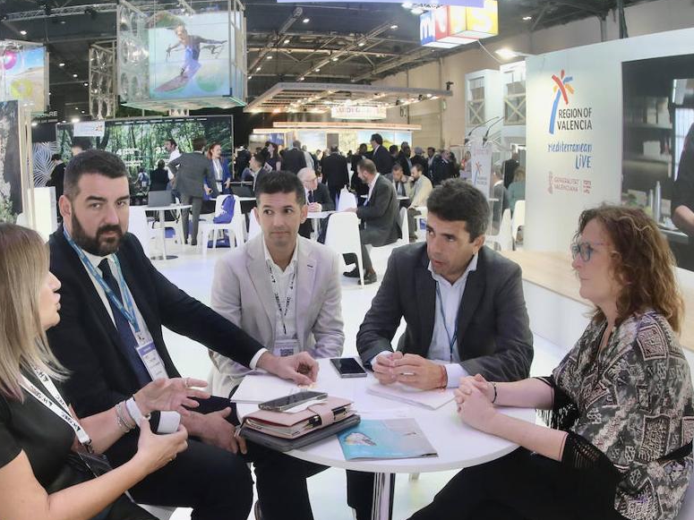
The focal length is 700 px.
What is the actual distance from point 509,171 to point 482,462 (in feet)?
29.0

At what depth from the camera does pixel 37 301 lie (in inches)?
57.2

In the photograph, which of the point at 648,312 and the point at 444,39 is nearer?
the point at 648,312

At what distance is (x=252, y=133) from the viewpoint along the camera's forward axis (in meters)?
24.6

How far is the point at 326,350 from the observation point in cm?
274

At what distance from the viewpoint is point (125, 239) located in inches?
94.8

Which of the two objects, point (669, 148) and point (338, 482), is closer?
point (338, 482)

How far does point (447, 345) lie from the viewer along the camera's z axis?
2.55 metres

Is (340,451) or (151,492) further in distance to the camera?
(151,492)

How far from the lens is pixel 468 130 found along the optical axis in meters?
16.4

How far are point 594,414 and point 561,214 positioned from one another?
529 centimetres

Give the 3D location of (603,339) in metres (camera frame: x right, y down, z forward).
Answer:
(0.70, 0.22, 1.94)

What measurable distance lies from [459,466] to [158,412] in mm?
880

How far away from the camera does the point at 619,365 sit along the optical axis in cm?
168

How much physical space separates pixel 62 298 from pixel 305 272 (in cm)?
99

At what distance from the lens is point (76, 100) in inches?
1017

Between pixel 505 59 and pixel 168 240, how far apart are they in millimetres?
12191

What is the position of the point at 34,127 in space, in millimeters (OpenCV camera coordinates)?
(-7254, -3068, 16137)

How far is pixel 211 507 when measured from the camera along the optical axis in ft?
6.22

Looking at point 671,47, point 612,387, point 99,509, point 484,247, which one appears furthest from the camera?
point 671,47

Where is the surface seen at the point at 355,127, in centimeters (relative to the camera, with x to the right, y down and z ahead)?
(26, -444, 2381)

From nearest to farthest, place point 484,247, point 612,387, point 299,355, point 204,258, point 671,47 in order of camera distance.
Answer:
point 612,387 < point 299,355 < point 484,247 < point 671,47 < point 204,258

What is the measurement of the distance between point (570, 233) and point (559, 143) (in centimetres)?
86
